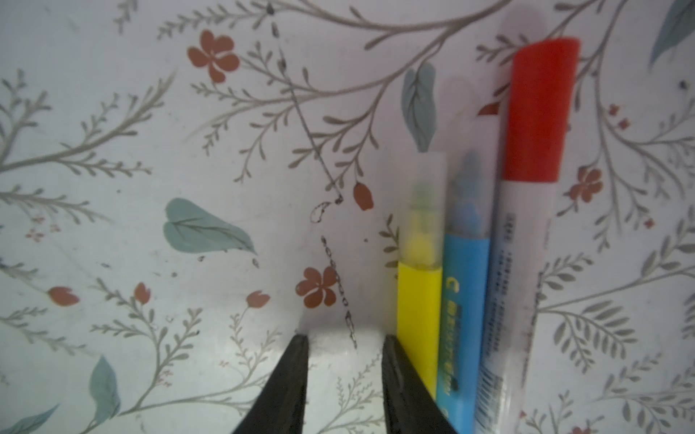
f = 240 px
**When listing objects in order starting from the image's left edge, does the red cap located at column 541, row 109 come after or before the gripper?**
after

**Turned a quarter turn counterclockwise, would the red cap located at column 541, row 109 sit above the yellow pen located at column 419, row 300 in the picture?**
yes

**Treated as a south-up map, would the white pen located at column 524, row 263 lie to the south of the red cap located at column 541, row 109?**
no

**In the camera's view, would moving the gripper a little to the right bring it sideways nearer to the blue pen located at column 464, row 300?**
yes

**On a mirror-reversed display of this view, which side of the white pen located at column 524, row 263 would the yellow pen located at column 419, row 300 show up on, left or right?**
right

